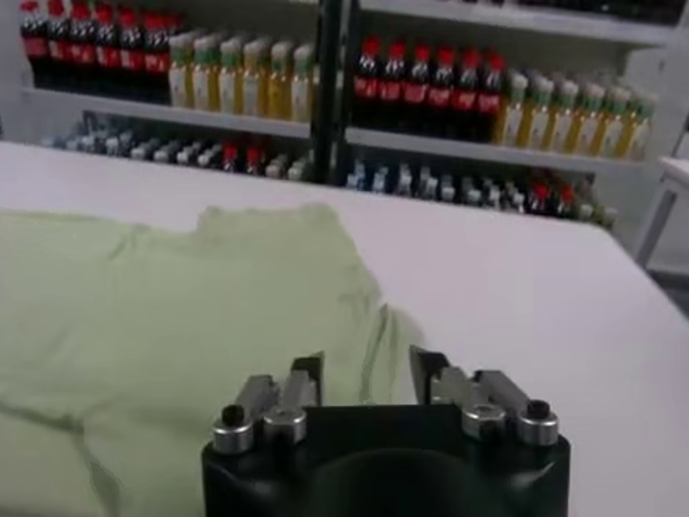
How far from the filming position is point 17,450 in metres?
0.28

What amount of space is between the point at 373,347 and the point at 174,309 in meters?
0.18

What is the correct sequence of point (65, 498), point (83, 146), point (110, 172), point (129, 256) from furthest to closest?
point (83, 146), point (110, 172), point (129, 256), point (65, 498)

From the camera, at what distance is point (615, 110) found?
1292 mm

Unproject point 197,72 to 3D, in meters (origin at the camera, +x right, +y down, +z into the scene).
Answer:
(-0.425, -0.536, 1.359)

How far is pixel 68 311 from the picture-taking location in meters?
0.40

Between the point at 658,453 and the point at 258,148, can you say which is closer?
the point at 658,453

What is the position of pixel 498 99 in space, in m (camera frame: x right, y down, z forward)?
(0.443, -0.456, 1.323)

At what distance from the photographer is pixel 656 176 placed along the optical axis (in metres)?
1.29

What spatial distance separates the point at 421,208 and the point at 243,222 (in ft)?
0.86

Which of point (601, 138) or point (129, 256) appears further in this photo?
point (601, 138)

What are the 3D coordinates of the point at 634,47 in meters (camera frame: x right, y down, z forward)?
(0.944, -0.685, 1.478)

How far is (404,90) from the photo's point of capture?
1.33 m

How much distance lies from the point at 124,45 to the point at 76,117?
1.612 ft

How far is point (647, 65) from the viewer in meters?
1.39

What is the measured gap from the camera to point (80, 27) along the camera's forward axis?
1.35 meters

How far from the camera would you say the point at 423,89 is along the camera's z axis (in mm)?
1323

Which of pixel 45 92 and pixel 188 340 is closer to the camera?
pixel 188 340

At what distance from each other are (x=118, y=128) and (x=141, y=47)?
380 millimetres

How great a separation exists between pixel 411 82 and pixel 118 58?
84.9 cm

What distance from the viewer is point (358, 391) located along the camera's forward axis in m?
0.35

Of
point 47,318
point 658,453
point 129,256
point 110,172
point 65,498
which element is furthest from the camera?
point 110,172

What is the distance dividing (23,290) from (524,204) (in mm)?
1332
